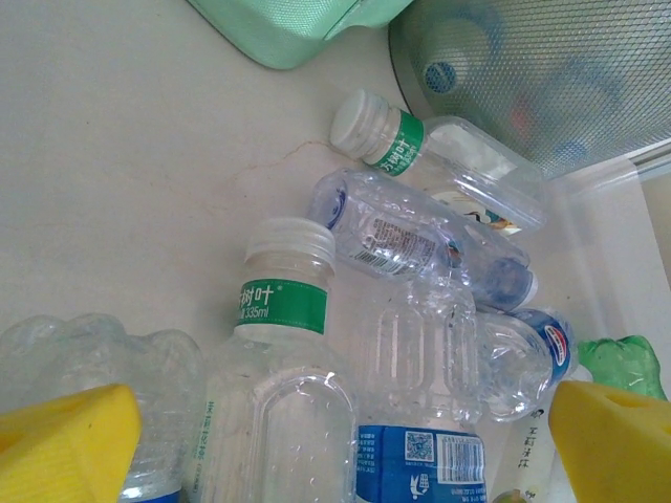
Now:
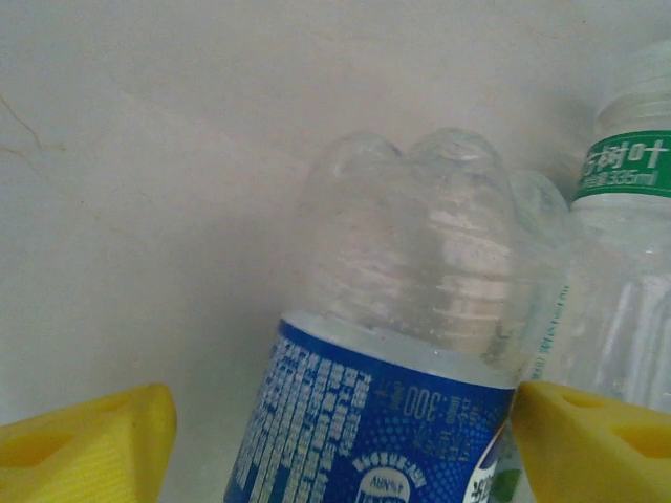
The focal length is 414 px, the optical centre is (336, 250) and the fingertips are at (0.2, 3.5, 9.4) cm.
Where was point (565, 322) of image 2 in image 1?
[212, 430]
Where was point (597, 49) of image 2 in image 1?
[256, 213]
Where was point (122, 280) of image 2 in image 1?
out of view
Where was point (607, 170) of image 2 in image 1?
[245, 307]
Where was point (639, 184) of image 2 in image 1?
[260, 317]
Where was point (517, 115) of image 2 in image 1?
[197, 266]
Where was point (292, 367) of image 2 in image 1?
out of view
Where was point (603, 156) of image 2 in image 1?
[243, 296]
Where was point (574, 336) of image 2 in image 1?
[217, 440]
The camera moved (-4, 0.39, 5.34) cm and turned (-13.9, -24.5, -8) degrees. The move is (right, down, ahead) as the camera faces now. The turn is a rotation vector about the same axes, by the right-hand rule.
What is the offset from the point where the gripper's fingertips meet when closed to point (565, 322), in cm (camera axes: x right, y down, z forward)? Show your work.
In image 1: (212, 430)
Lens distortion: small
Corrected for the turn = (212, 430) rotated by (13.9, 24.5, 8) degrees = (381, 309)
Disparity in x = 381 - 565 = -184 px
Pixels from centre = 381 - 336 = 45 px
Depth = (focal length × move right - pixels from centre × move ahead) / disparity = (414 × (-4) - 45 × 5.34) / (-184) = (-1656 - 240.3) / (-184) = -1896.3 / (-184) = 10.3 cm
Right of the camera = (x - centre x) × depth / focal length = (565 - 336) × 10.3 / 414 = 5.7 cm
Down from the camera = (y - centre y) × depth / focal length = (322 - 250) × 10.3 / 414 = 1.8 cm
Offset = (right, down, depth) - fingertips = (5.7, 1.8, 10.3) - (0.2, 3.5, 9.4) = (5.5, -1.7, 0.9) cm
Between the fingers? no
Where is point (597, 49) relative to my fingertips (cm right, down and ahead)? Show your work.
In image 1: (256, 213)
Lens distortion: small
Corrected for the turn = (256, 213) rotated by (13.9, 24.5, 8) degrees = (451, 106)
Disparity in x = 451 - 597 = -146 px
Pixels from centre = 451 - 336 = 115 px
Depth = (focal length × move right - pixels from centre × move ahead) / disparity = (414 × (-4) - 115 × 5.34) / (-146) = (-1656 - 614.1) / (-146) = -2270.1 / (-146) = 15.5 cm
Right of the camera ≈ 9.9 cm
Down from the camera ≈ -7.7 cm
Offset = (right, down, depth) - fingertips = (9.9, -7.7, 15.5) - (0.2, 3.5, 9.4) = (9.7, -11.2, 6.1) cm
Between the fingers? no
